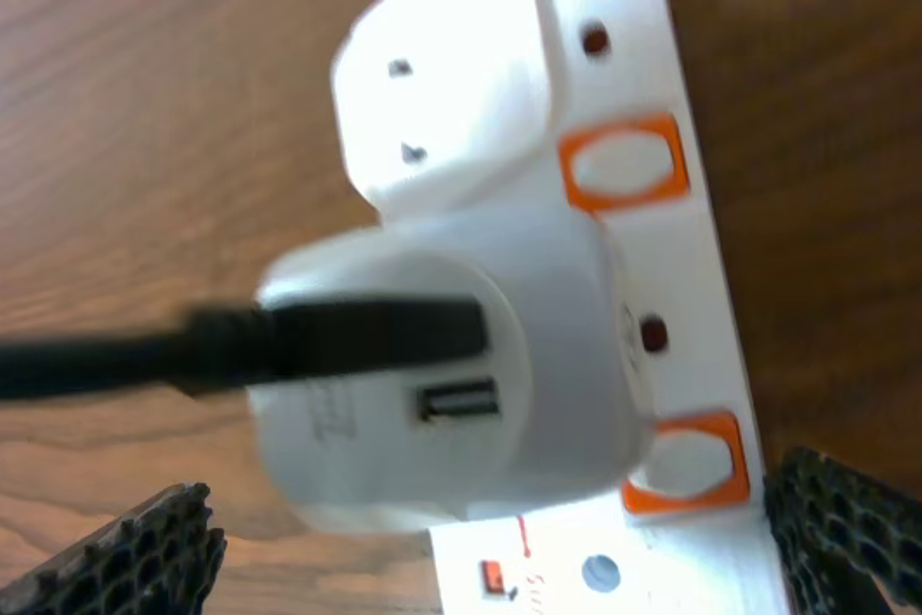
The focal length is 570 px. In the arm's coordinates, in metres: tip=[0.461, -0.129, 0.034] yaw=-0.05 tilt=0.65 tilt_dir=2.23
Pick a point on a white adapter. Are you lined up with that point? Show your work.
White adapter: pixel (497, 435)
Where the gripper would land if lowered straight down: (465, 517)
Error right in the picture ≈ 0.012 m
Error up in the picture ≈ 0.017 m
Picture right, in the arm's axes = (cos(yaw), sin(yaw)) = (cos(-0.05), sin(-0.05)) = (0.999, -0.050)
Picture up, in the arm's axes = (-sin(yaw), cos(yaw)) = (0.050, 0.999)
Move = error right · picture right + error up · picture up = 0.012 · (0.999, -0.050) + 0.017 · (0.050, 0.999) = (0.013, 0.016) m
New position = tip + move = (0.461, -0.129) + (0.013, 0.016) = (0.474, -0.113) m
Distance to move = √(0.013² + 0.016²) = 0.021 m
Lined up (within 0.02 m)? 0.021 ≥ 0.02, so no
